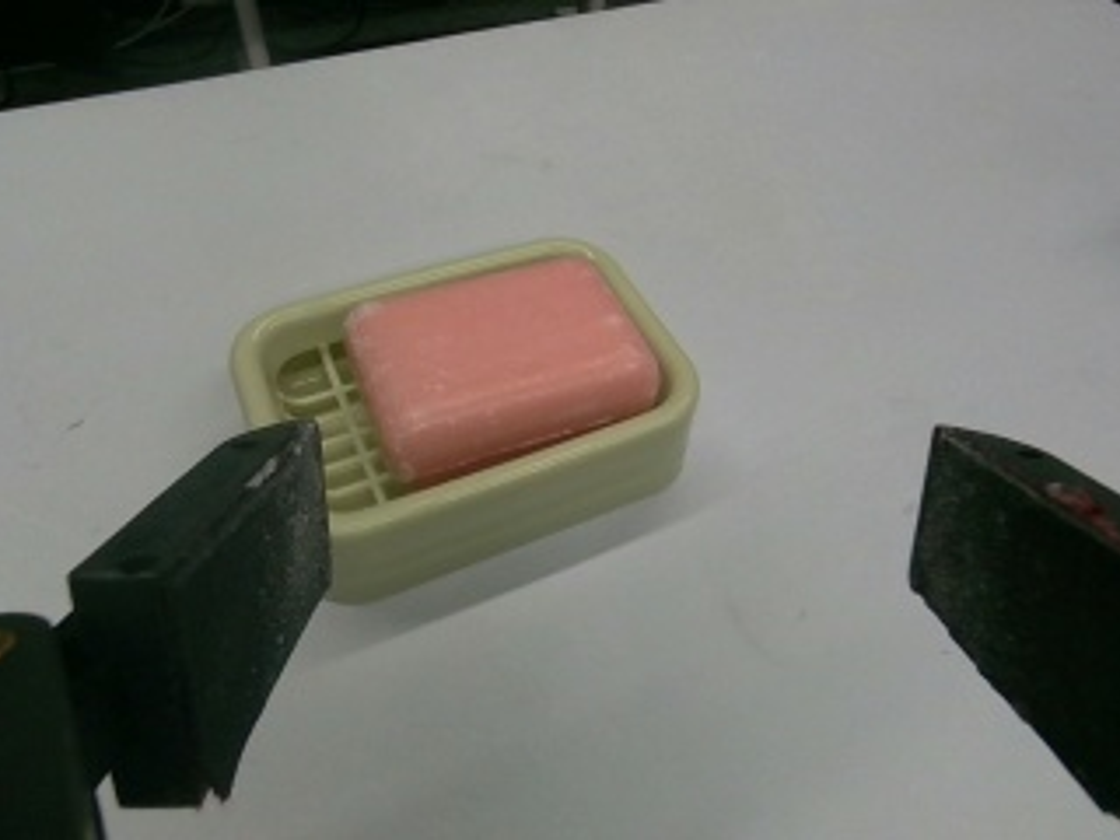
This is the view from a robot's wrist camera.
1. Tell me how long the pink soap bar is, end to end. Tell me briefly.
close to 2.9 inches
2. Where along the depth axis is the pale green soap dish, counting from the camera? Tell me briefly.
Looks like 7.5 inches.
3. Find the depth of the pink soap bar. Tell me briefly.
About 7.9 inches from the camera.
